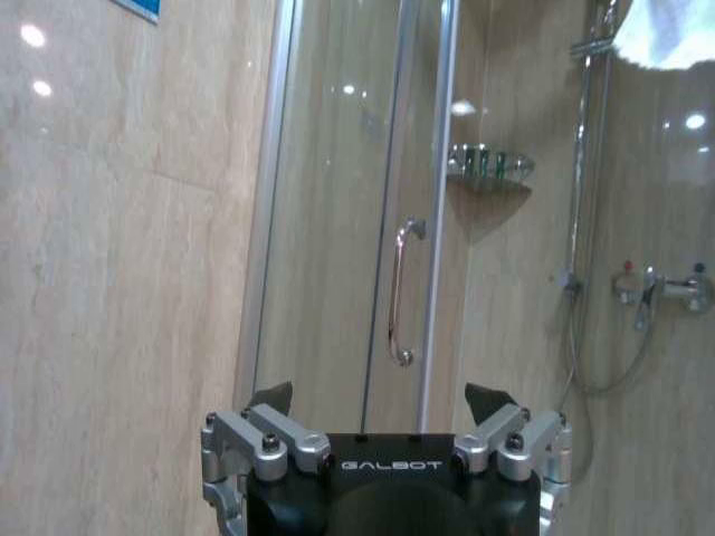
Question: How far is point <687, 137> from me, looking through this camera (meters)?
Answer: 0.93

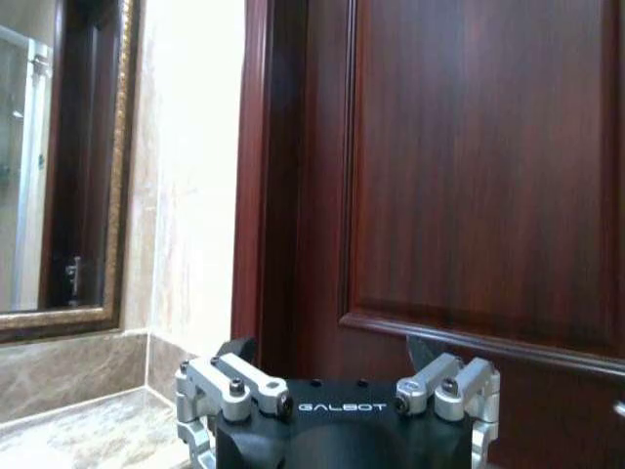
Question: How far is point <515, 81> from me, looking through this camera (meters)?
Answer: 0.47

